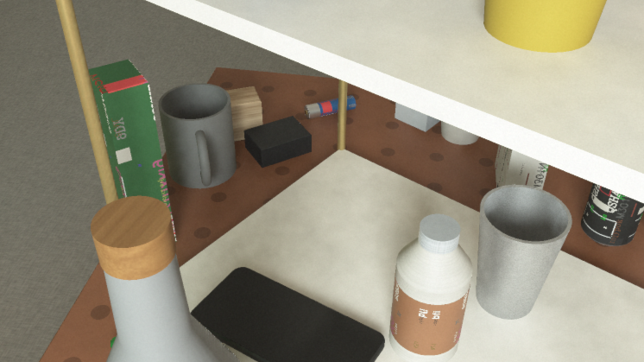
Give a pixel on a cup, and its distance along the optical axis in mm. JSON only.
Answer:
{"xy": [514, 259], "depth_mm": 541}

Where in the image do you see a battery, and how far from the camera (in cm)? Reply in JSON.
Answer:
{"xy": [327, 107], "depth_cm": 86.0}

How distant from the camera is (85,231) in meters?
1.90

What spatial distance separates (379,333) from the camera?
57.4cm

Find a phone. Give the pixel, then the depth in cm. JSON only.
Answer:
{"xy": [289, 332], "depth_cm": 57.4}

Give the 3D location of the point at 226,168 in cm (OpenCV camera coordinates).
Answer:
(-10.6, -1.4, 75.7)

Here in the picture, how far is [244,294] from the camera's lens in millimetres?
607

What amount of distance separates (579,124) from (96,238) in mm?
190

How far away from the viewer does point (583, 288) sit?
0.62 m

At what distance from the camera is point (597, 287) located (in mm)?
626

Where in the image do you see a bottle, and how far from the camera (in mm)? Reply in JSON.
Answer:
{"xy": [430, 294], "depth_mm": 503}

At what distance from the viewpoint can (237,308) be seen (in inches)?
23.39

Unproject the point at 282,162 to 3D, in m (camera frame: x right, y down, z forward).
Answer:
(-0.046, -0.021, 0.793)

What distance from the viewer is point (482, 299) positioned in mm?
600

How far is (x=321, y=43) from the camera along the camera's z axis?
31.6cm
